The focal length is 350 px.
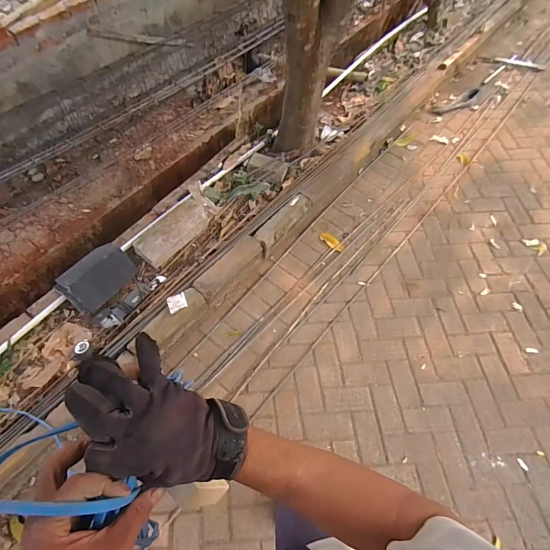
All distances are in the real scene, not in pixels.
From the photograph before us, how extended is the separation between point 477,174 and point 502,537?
1842 millimetres

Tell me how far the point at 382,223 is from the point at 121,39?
187.0 cm

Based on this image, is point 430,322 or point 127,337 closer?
point 127,337

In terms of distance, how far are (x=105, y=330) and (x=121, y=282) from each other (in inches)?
9.69

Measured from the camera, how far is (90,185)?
2.026 metres

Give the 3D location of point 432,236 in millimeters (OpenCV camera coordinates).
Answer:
(826, -187, 1967)

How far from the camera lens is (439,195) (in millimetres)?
2132

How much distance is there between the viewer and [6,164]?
191.2 cm

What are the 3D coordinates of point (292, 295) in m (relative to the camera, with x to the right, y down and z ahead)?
(0.076, 0.109, 1.707)

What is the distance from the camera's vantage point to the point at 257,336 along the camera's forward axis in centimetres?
158.6

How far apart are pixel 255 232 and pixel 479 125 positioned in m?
1.728

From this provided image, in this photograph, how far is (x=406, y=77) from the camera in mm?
2500

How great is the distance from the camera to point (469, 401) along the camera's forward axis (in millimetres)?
1508

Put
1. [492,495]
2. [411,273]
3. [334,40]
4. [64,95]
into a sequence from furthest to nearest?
[64,95], [411,273], [334,40], [492,495]

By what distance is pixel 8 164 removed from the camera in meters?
1.917

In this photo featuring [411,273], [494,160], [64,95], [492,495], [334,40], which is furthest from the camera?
[494,160]

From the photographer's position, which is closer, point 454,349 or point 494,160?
point 454,349

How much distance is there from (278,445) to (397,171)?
2136 millimetres

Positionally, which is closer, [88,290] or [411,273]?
[88,290]

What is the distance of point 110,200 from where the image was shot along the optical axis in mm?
2081

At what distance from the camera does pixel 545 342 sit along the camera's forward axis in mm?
1684

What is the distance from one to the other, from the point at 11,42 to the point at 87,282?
4.177 feet

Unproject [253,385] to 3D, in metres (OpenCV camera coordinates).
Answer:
(-0.099, 0.480, 1.460)
